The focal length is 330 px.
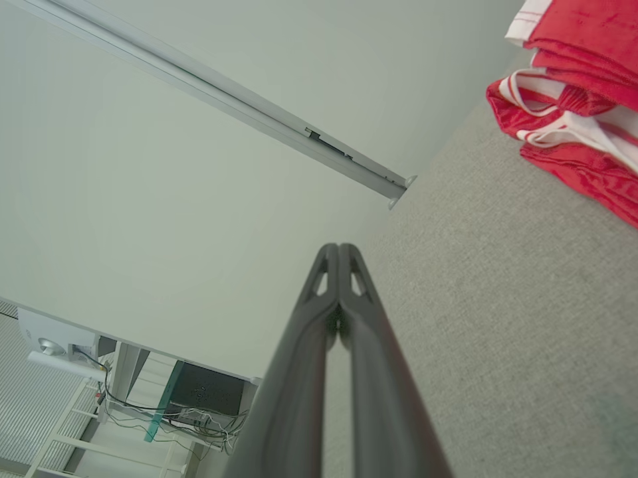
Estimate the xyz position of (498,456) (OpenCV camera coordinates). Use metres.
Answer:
(0.098, 0.119, 0.169)

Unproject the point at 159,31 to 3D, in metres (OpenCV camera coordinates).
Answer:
(-0.291, -0.379, 0.600)

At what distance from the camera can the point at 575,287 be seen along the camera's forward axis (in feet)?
0.537

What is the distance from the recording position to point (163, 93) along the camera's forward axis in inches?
26.33

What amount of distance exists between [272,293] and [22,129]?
71.2 centimetres

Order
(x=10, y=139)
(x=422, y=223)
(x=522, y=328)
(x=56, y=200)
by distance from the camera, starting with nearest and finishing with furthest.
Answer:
(x=522, y=328)
(x=422, y=223)
(x=10, y=139)
(x=56, y=200)

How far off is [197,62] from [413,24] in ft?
1.331

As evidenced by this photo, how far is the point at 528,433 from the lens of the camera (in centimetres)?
15.9

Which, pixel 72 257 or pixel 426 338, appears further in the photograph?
pixel 72 257

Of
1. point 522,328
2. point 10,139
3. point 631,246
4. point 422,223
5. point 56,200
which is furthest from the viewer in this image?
point 56,200

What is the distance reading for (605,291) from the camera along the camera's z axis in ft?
0.492

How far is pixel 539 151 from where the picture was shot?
0.693ft

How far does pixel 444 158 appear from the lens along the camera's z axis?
376mm

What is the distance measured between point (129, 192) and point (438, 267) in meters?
0.799

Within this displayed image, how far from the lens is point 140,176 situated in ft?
2.602

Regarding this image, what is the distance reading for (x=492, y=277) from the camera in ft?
0.714

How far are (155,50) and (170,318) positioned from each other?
2.725 ft

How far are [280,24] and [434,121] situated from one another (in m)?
0.344

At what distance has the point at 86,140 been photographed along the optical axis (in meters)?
0.746

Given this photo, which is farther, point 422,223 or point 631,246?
point 422,223

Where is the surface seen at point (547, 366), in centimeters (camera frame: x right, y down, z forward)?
(12.1, 6.8, 16.2)

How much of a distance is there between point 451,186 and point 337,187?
0.461 meters

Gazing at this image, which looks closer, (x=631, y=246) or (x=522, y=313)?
(x=631, y=246)
